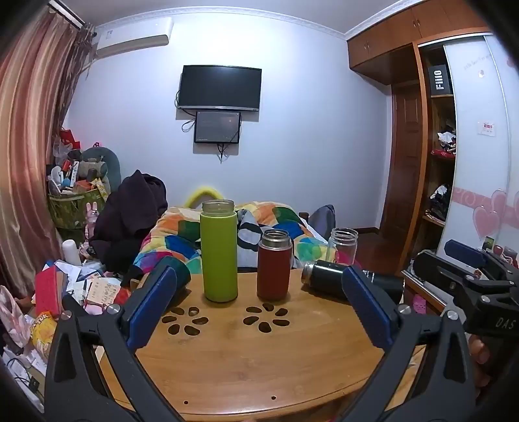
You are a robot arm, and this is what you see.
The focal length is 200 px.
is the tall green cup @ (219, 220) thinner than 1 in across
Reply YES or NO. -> NO.
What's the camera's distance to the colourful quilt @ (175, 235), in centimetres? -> 80.8 cm.
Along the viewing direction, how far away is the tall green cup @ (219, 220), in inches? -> 12.0 in.
